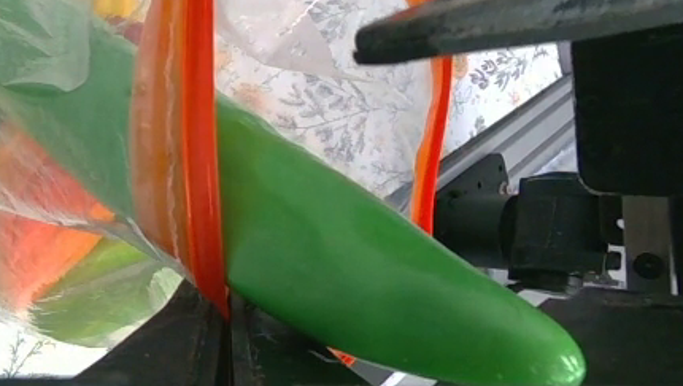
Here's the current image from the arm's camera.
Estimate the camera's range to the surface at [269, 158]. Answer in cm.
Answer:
The depth is 10.9 cm.
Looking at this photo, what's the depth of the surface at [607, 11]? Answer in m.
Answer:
Approximately 0.084 m.
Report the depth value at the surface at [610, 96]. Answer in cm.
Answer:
Depth: 14.6 cm.
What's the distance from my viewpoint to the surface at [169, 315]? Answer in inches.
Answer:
I'd estimate 4.0 in.
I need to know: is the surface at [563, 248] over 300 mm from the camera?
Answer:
yes
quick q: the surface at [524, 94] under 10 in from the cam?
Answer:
no
